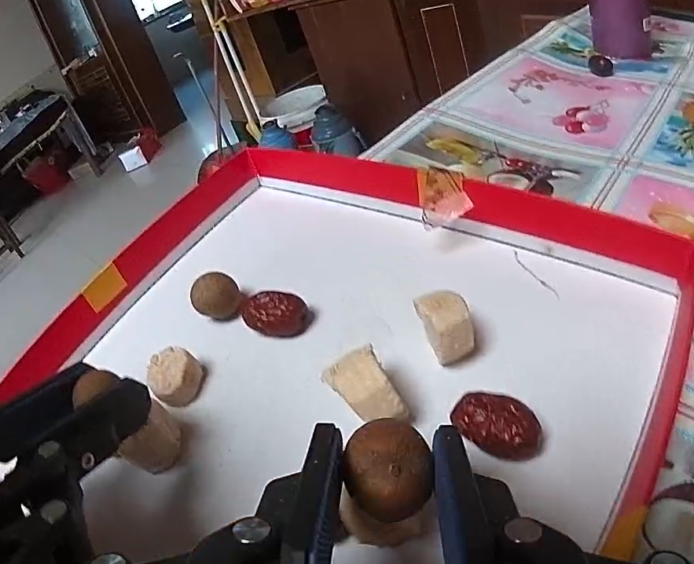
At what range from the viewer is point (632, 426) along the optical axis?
136 mm

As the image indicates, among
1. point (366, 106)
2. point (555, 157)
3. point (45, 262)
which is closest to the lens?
point (555, 157)

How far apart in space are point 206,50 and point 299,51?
440mm

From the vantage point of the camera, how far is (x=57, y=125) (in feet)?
9.544

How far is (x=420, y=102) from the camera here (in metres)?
1.444

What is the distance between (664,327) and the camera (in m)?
0.159

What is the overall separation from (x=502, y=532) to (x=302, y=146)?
1.753 metres

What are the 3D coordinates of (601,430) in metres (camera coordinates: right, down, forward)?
(0.084, 0.049, 0.139)

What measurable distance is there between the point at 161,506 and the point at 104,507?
0.101ft

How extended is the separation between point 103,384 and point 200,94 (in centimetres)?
395.3

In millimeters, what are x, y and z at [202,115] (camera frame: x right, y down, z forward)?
(-1091, -1244, 3367)

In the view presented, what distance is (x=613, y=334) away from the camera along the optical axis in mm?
164

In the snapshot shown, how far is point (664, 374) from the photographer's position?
138mm

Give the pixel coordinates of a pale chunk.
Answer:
[383,527]

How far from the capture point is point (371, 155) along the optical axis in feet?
1.014

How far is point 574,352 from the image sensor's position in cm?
16.4

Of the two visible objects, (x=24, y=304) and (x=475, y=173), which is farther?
(x=24, y=304)

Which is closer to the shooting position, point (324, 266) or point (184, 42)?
point (324, 266)
